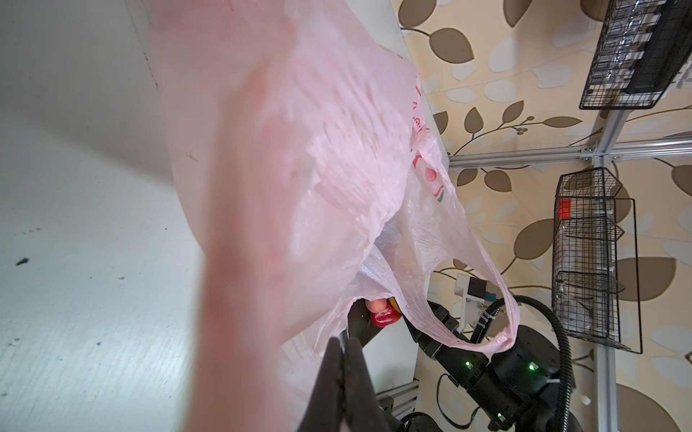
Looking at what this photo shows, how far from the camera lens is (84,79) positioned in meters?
0.161

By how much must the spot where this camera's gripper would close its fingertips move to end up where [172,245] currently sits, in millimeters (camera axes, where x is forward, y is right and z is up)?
(113, -149, 27)

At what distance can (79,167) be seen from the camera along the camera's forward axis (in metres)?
0.161

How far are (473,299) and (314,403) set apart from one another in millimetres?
380

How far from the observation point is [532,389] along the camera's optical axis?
281mm

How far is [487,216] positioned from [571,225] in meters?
0.226

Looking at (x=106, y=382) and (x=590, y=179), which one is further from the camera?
(x=590, y=179)

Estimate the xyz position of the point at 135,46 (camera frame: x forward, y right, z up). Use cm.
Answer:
(18.1, -15.9, 11.9)

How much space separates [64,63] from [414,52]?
0.629 meters

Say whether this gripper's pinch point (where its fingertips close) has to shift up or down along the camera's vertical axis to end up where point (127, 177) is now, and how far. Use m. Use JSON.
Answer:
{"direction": "up", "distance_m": 0.078}

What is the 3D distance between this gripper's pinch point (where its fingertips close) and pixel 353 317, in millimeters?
332

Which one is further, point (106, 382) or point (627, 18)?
point (627, 18)

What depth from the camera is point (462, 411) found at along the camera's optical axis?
2.197 feet

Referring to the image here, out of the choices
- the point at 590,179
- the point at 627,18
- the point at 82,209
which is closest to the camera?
the point at 82,209

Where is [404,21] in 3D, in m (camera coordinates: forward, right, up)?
(0.534, 0.132, 0.405)

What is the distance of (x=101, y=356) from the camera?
0.573 feet

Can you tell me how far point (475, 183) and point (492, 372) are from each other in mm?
689

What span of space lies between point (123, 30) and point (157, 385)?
0.866ft

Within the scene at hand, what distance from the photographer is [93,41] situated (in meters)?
0.164

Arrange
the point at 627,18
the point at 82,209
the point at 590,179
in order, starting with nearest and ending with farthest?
the point at 82,209 < the point at 627,18 < the point at 590,179

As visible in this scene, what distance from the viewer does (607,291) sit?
0.565 m

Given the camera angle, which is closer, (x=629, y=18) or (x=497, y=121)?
(x=629, y=18)

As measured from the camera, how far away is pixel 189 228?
21.6 centimetres

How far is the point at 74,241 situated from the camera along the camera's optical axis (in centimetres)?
16.1

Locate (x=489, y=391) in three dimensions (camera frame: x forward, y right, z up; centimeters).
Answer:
(31.3, 18.9, -21.5)

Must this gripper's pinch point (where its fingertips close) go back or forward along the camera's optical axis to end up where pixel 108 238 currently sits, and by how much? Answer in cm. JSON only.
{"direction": "forward", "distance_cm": 8.1}

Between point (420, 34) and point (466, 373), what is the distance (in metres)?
0.635
